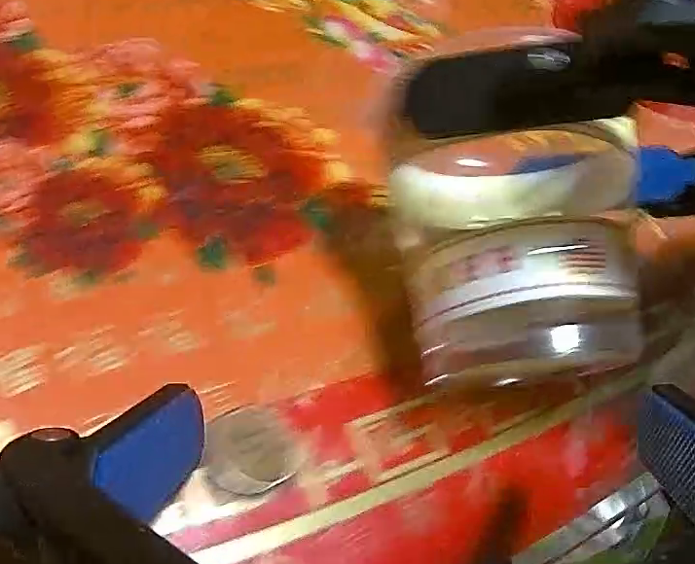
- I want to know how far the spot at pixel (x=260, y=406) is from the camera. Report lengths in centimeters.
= 17.2
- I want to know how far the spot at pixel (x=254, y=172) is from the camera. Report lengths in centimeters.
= 20.9
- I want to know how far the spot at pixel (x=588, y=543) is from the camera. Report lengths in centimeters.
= 18.5
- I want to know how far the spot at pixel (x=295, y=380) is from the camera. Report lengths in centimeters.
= 18.0
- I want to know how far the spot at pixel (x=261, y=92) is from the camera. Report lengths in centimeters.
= 22.7
